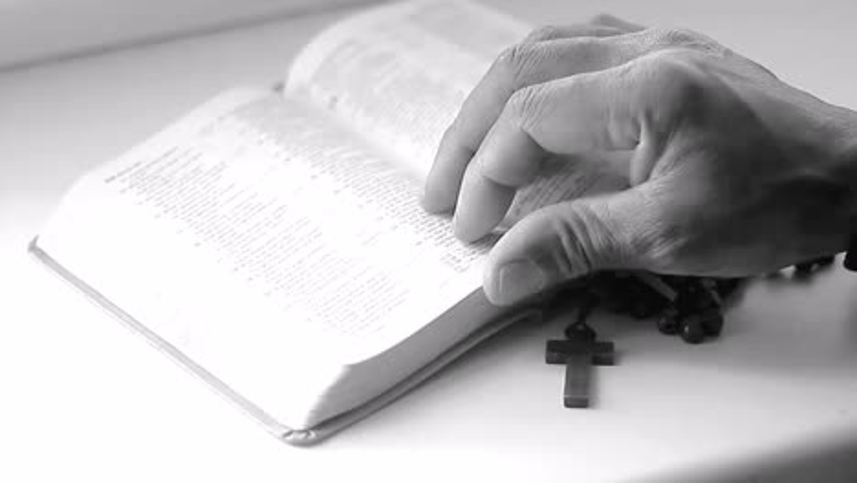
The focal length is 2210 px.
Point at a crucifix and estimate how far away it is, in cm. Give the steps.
Pixel: (579, 364)
Endpoints: (570, 407), (583, 337)
Apparent size = sqrt((583 - 570)^2 + (407 - 337)^2) = 71 px
True size ≈ 2.4 cm
Depth = focal length * true size / apparent size = 2210 * 2.4 / 71 = 74.7 cm
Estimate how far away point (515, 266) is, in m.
0.733
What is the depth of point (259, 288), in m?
0.764
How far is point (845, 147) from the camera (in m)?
0.747
